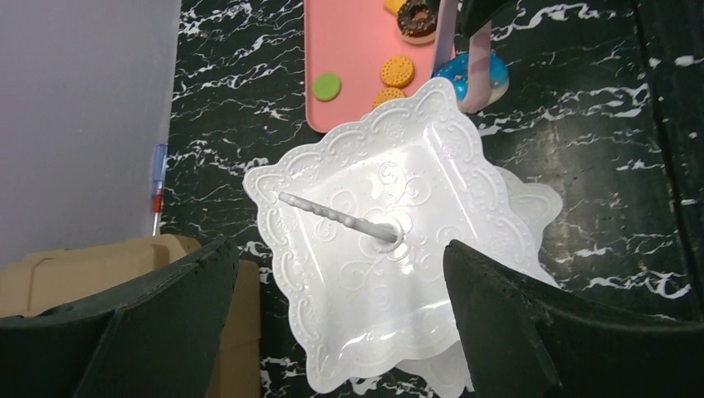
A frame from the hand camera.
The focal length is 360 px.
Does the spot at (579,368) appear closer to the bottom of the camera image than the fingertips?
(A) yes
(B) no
A
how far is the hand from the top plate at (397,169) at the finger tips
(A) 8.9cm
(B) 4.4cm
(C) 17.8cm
A
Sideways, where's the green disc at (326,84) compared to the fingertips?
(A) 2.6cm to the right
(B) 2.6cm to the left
B
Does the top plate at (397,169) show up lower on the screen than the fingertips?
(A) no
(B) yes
A
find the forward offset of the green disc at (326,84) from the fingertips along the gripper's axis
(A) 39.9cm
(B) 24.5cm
A
